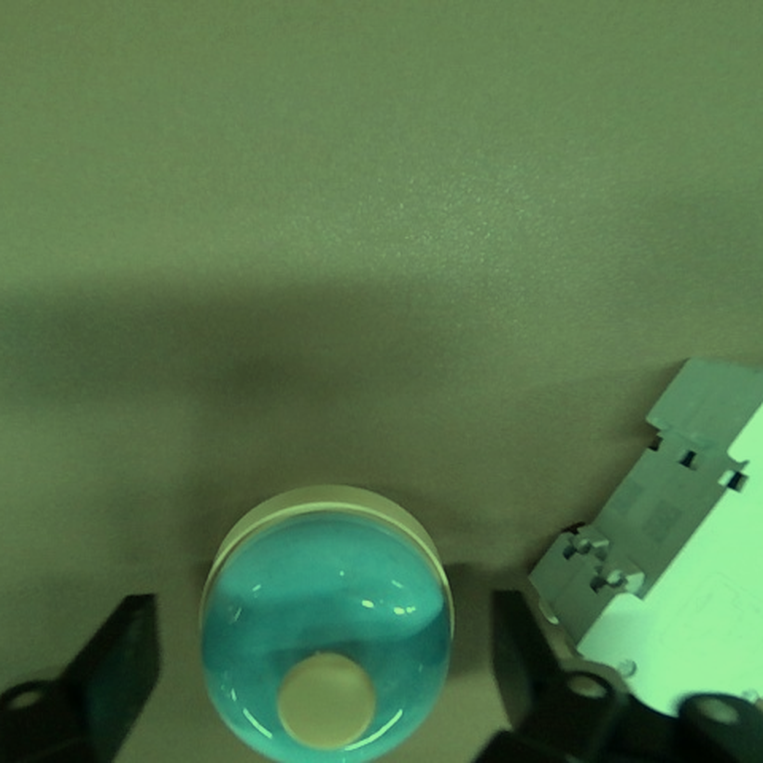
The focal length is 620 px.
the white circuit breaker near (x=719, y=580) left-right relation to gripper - Right.
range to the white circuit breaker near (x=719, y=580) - 12.9 centimeters.
